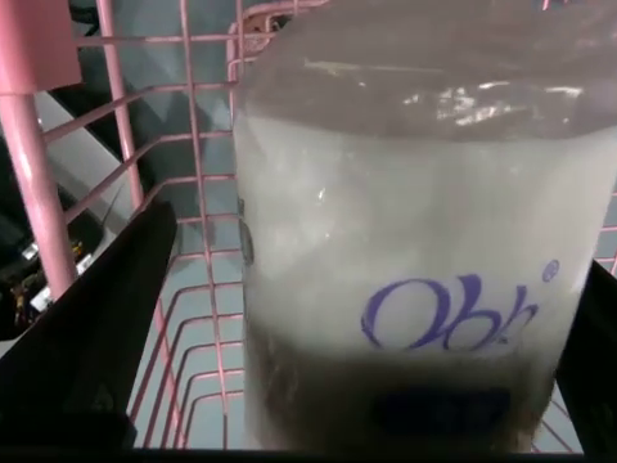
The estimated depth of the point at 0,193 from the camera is sixty centimetres.
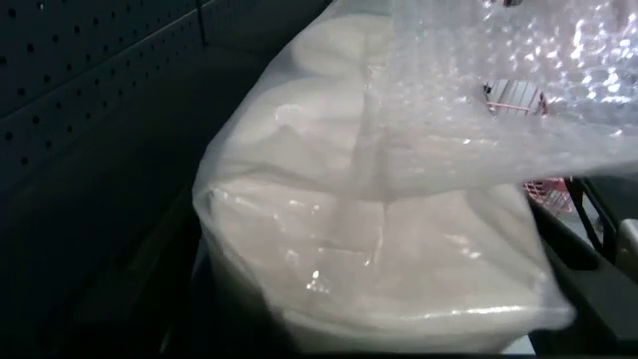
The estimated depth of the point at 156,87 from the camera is thirty-seven centimetres.
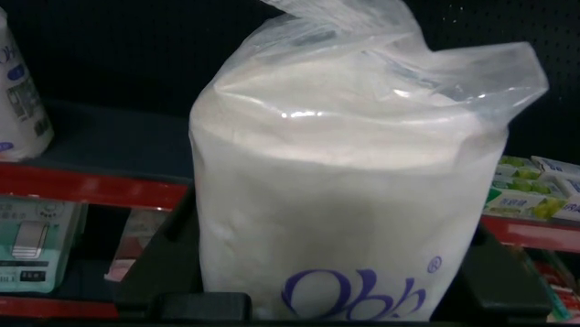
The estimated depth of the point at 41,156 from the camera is thirty-eight centimetres.
